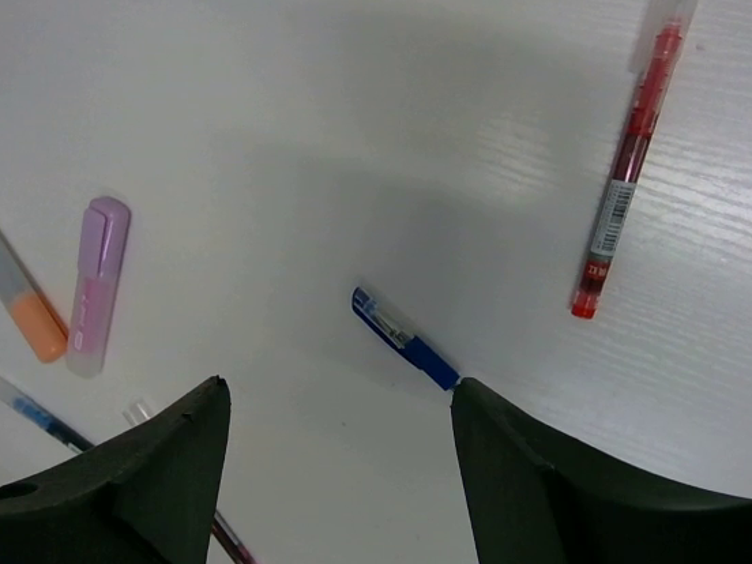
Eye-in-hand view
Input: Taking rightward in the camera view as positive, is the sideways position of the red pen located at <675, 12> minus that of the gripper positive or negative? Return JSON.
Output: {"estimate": "positive"}
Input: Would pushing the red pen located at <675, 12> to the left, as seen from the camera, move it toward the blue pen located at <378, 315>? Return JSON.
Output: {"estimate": "yes"}
